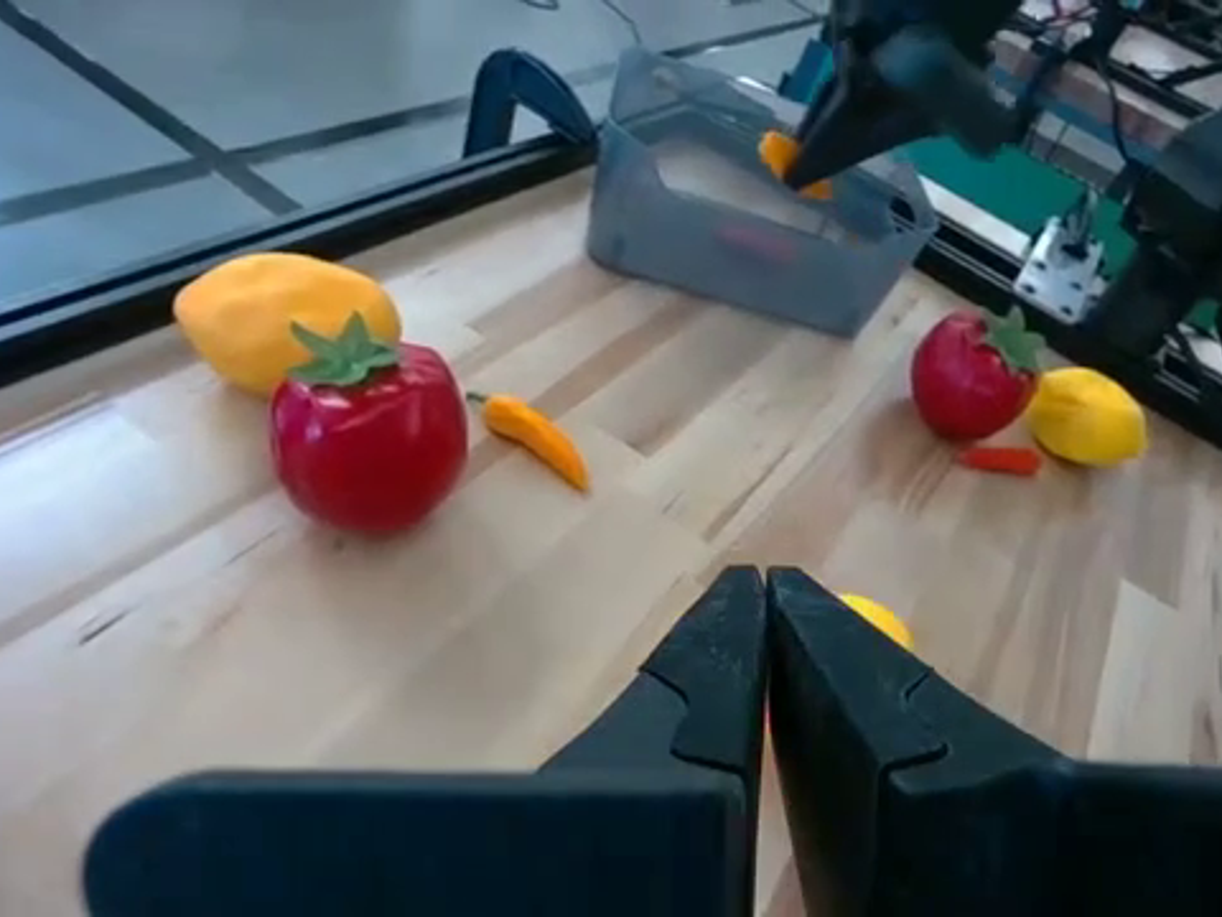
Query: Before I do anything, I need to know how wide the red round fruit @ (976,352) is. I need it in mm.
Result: Close to 63mm.
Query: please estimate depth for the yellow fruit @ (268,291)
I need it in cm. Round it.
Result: Around 30cm.
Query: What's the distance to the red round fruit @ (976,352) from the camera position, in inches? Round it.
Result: Roughly 17in.
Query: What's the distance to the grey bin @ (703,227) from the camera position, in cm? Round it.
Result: Depth: 45cm.
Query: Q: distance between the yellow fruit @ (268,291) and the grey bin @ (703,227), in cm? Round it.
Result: Around 23cm.
